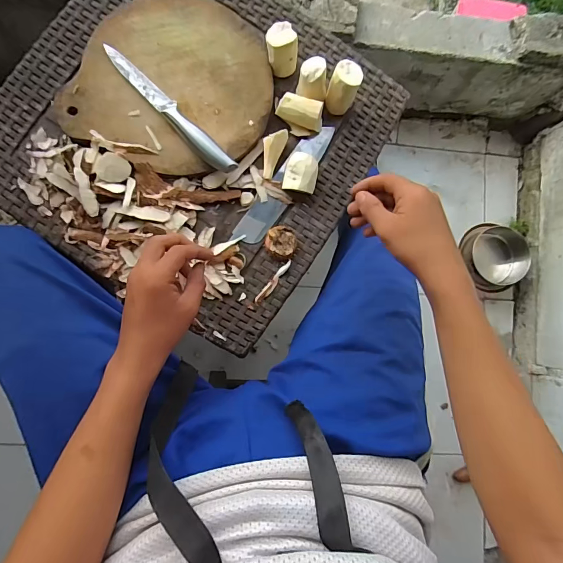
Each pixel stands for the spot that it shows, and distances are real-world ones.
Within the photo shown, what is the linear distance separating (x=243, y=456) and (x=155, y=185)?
0.327 m

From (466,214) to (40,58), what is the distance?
96.1cm

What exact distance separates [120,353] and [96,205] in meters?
0.206

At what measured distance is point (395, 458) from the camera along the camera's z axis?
1.216 ft

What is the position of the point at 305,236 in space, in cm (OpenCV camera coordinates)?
(3.1, -5.9, 49.1)

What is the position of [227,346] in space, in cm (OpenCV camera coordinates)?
(-6.8, 8.2, 46.7)

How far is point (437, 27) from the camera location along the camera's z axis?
0.766 meters

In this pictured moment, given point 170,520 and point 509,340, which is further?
point 509,340

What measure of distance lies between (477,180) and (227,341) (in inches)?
34.69

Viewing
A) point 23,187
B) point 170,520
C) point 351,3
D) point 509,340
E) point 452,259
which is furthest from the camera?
point 509,340

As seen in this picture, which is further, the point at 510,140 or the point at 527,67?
the point at 510,140

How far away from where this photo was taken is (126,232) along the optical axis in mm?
456

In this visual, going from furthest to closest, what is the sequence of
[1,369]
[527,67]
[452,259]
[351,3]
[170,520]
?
1. [527,67]
2. [351,3]
3. [1,369]
4. [452,259]
5. [170,520]

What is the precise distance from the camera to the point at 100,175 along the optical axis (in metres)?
0.445

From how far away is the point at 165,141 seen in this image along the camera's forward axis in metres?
0.461

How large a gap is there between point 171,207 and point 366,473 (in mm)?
362

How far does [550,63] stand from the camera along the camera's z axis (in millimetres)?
783

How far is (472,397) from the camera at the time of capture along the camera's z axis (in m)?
0.315

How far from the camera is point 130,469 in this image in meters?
0.331

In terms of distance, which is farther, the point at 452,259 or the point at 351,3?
the point at 351,3

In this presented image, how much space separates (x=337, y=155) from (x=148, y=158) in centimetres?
24.9

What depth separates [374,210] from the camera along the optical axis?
361mm

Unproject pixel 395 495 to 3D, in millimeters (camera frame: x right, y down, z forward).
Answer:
(104, 196, 341)
